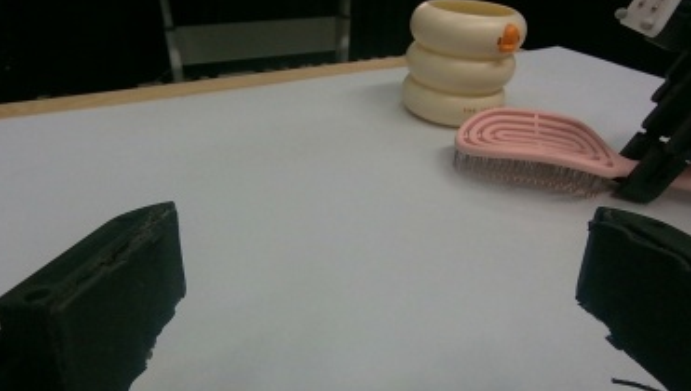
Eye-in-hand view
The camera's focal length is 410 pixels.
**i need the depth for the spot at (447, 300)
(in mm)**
Its depth is about 212 millimetres.

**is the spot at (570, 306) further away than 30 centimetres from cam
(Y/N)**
N

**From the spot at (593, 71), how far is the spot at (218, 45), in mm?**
1496 millimetres

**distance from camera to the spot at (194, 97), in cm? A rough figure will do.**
That's 42 centimetres.

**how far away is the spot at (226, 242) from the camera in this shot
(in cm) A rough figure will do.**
I'd estimate 24 centimetres.

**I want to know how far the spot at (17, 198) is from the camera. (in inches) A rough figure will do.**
Around 10 inches.

